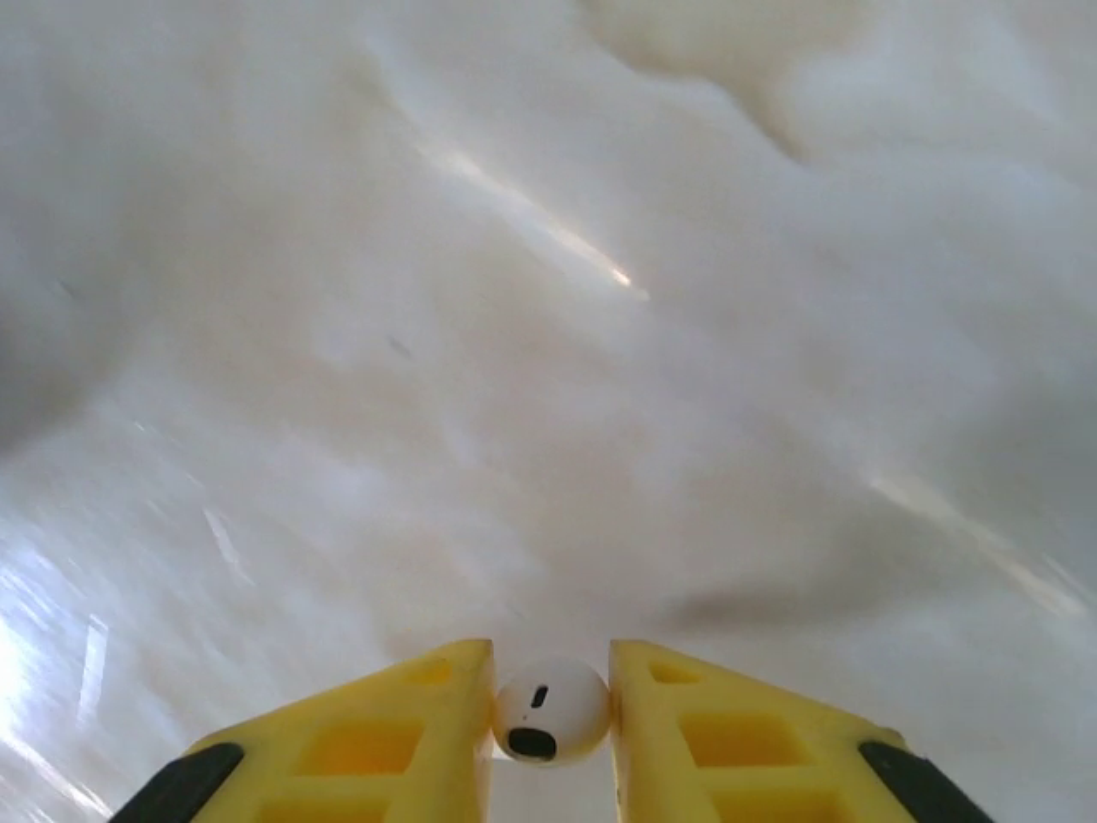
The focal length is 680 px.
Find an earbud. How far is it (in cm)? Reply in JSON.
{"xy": [554, 703], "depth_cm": 8.7}
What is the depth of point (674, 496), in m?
0.105
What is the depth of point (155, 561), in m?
0.132
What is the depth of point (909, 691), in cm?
10.1
